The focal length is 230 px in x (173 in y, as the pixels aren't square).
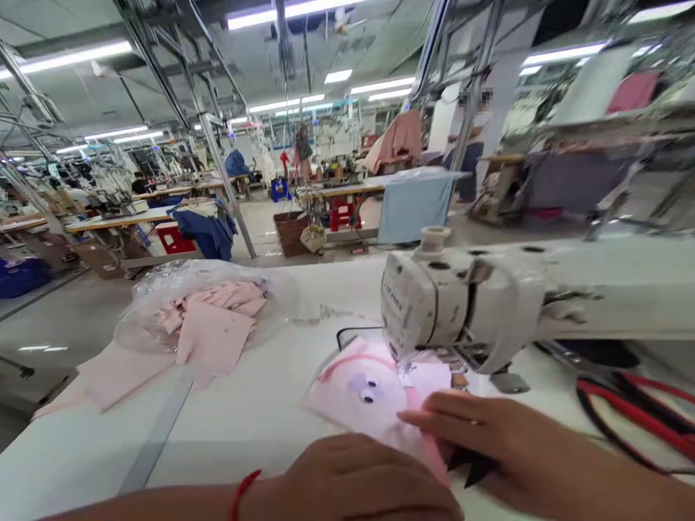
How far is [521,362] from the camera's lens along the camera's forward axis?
1.123 feet

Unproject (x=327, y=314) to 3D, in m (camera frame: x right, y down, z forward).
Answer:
(-0.037, 0.122, 0.398)

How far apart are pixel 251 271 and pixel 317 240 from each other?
1.334m

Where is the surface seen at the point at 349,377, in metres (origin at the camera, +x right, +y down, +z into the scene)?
(0.000, 0.191, 0.290)

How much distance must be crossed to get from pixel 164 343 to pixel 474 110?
2302 mm

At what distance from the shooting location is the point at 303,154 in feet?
4.510

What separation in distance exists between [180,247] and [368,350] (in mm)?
2723

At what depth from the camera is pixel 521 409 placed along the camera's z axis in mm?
227

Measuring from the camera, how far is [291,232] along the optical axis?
6.237 ft

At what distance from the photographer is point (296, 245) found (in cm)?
193.6

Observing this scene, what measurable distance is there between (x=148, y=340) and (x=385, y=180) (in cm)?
185.7

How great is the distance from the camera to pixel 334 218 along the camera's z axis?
89.84 inches

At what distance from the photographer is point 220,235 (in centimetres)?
152.5

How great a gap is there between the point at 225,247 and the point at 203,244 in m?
0.201

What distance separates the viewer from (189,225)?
1.414 metres

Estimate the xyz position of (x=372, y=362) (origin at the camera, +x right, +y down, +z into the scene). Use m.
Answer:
(0.028, 0.174, 0.312)

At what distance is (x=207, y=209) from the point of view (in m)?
1.465
